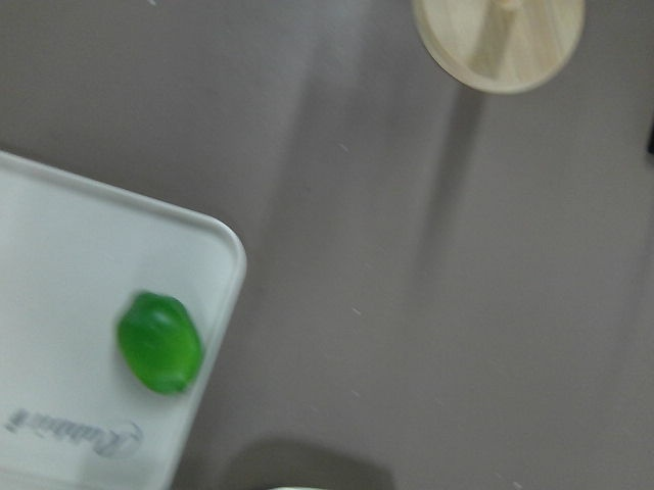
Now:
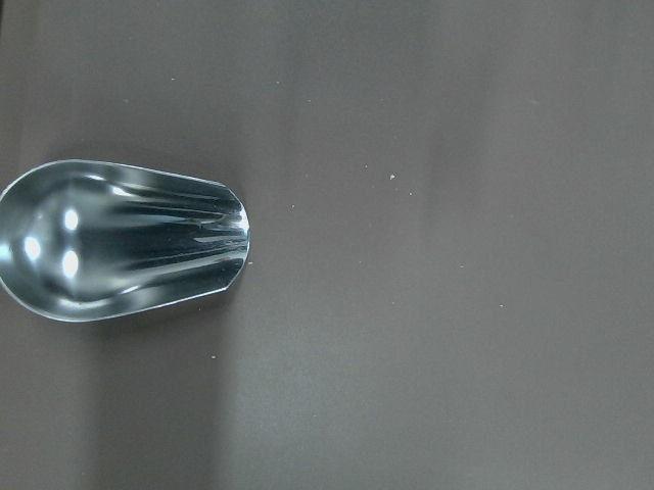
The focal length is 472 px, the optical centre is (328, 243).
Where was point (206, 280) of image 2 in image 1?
out of view
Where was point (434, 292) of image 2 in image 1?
out of view
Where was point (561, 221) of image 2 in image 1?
out of view
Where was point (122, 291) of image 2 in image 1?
out of view
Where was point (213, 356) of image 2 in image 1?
out of view
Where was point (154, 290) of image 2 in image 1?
out of view
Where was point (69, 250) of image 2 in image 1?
out of view
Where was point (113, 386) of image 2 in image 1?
out of view
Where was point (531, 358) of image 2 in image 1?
out of view
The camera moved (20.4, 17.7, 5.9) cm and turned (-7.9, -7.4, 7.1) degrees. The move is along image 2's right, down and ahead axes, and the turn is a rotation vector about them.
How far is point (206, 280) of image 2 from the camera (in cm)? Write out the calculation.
In image 1: out of view, so can't triangulate
Depth ≈ 31.4 cm
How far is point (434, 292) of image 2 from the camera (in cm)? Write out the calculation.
In image 1: out of view, so can't triangulate
Depth ≈ 33.3 cm
